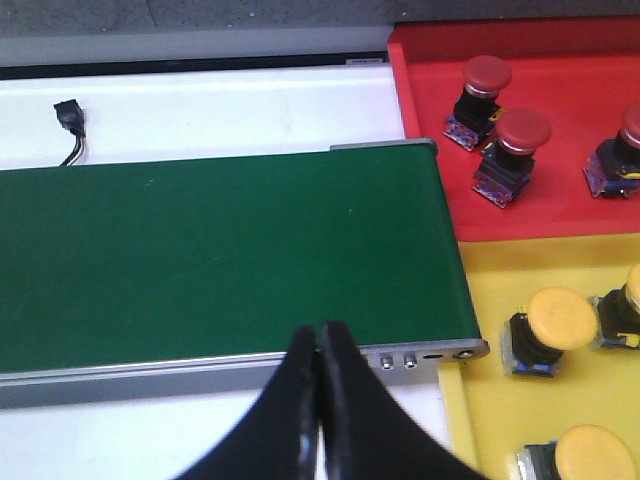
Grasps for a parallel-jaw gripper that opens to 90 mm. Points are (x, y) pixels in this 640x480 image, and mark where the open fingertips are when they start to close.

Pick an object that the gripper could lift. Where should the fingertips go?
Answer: [[474, 140], [551, 167]]

